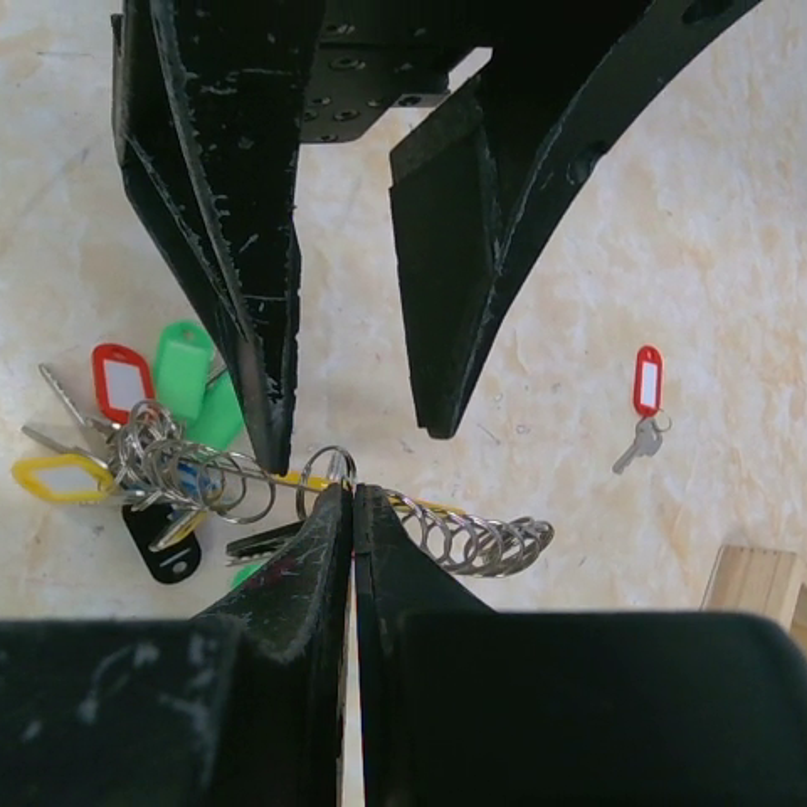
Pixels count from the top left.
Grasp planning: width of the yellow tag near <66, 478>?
0.7 in
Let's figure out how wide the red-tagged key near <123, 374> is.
0.8 in
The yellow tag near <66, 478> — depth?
9.9 in
